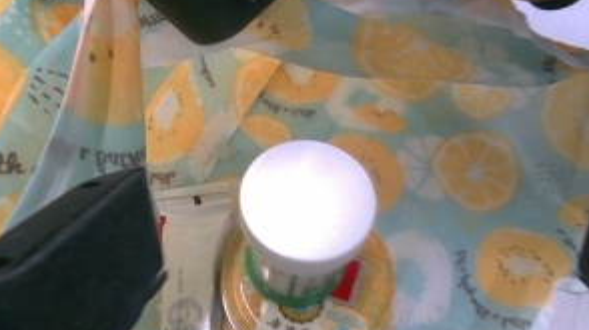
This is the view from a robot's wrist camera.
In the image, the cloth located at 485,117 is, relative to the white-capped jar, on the right.
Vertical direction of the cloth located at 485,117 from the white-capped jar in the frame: up
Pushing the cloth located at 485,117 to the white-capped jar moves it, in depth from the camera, closer
